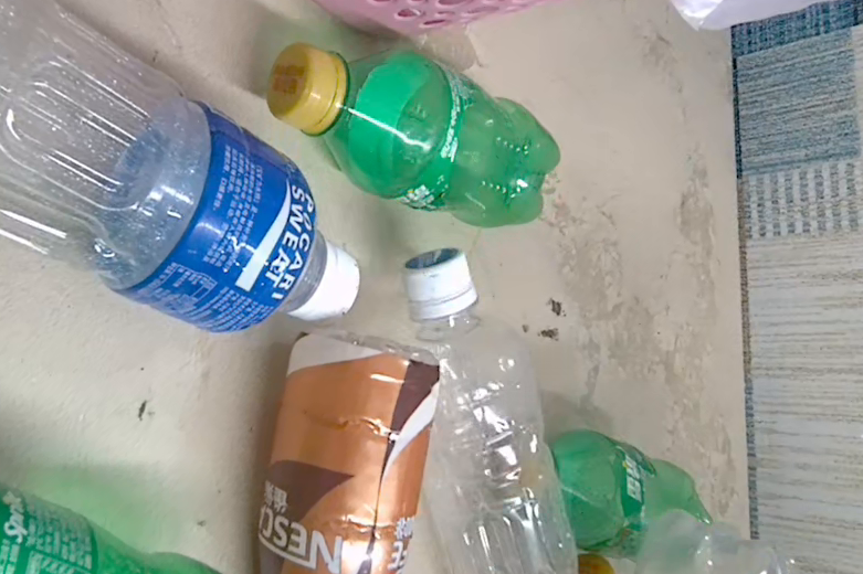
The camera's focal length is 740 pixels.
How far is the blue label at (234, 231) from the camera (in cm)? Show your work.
Physical size ≈ 5.8 cm
Opposite edges: (195, 324), (270, 147)
Size in the image = √((270 - 195)² + (324 - 147)²) = 192 px
Depth = focal length × physical size / size in the image = 740 × 5.8 / 192 = 22.4 cm
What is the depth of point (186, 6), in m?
0.293
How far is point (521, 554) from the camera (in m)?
0.329
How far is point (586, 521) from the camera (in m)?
0.400
